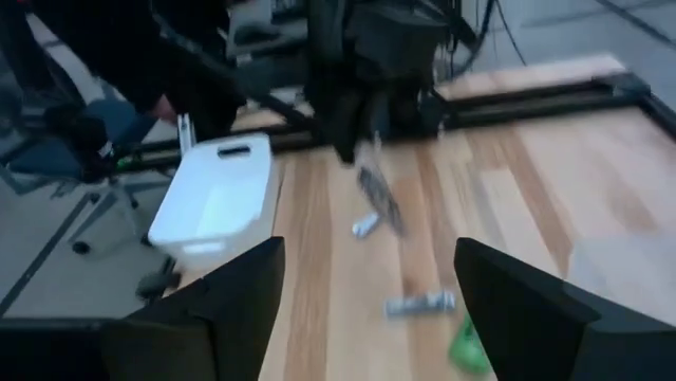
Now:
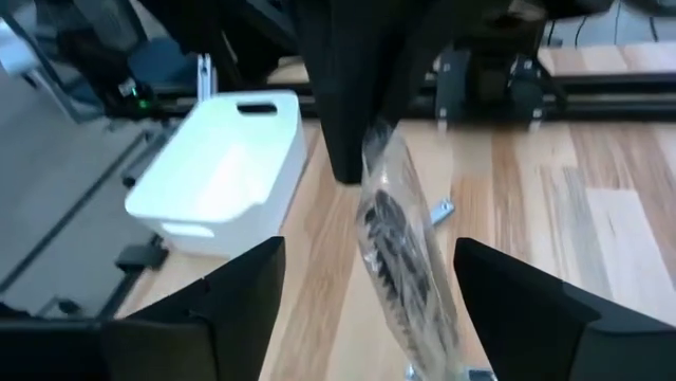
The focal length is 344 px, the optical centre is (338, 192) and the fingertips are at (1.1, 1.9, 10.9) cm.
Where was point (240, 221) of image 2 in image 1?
[243, 232]
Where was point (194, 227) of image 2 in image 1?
[207, 244]
